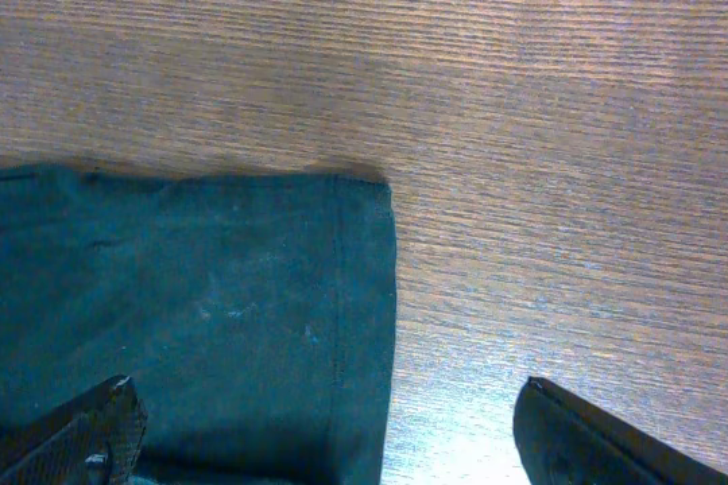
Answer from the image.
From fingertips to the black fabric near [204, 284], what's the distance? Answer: Around 10.4 cm
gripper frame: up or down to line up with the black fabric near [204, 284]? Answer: Down
